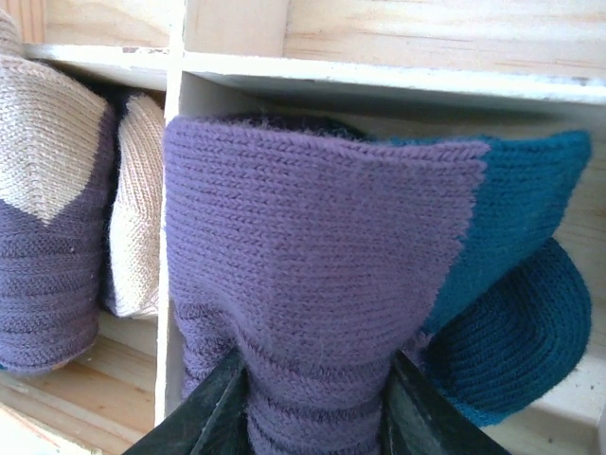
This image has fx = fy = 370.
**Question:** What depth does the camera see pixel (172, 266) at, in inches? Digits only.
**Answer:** 3.0

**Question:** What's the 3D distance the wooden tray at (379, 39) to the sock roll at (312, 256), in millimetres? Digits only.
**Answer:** 75

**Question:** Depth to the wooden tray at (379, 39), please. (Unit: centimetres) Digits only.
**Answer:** 10.4

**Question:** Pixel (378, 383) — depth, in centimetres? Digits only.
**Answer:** 7.2

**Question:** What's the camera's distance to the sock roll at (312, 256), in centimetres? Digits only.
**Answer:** 6.0

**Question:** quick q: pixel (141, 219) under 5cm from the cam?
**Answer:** No.

